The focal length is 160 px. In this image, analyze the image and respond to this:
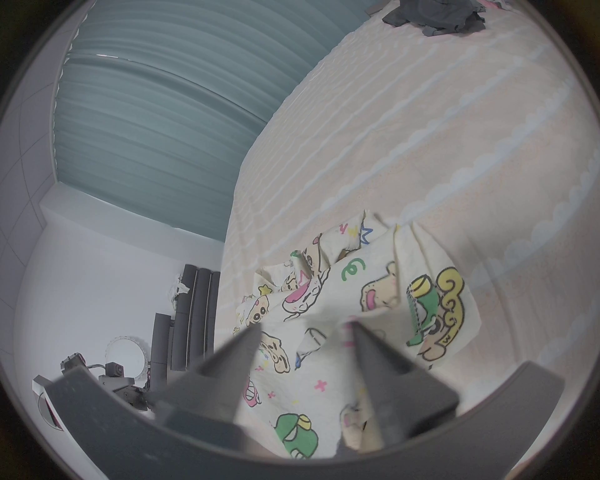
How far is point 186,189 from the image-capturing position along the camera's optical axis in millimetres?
1492

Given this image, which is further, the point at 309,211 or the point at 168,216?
the point at 168,216

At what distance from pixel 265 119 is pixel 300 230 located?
1.36m

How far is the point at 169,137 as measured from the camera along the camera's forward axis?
103.3 centimetres

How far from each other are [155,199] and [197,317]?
1417 millimetres

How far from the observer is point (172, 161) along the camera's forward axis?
1214 millimetres

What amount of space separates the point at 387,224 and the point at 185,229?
2395 mm

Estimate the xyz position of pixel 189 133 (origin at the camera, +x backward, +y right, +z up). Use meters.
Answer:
(-1.077, -0.962, 0.923)

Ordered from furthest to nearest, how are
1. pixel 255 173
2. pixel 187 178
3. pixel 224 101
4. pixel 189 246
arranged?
1. pixel 189 246
2. pixel 187 178
3. pixel 224 101
4. pixel 255 173

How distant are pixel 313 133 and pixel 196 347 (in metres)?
2.00

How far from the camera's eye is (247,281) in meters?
0.36

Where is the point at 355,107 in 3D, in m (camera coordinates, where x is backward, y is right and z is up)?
(-0.249, 0.107, 0.257)

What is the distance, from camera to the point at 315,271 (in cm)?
15.3

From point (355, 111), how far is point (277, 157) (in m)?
0.31

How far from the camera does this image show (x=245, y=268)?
0.40 metres

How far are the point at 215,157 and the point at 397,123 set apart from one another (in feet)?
5.30

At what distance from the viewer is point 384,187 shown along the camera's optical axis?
0.16 m

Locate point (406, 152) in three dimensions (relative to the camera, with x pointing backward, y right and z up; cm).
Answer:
(-15.0, 12.1, 10.0)

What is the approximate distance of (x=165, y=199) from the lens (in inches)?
58.44

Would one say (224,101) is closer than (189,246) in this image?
Yes

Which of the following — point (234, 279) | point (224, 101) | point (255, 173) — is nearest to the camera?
point (234, 279)

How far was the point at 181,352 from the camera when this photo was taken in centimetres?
117.9

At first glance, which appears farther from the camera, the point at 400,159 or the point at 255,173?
the point at 255,173
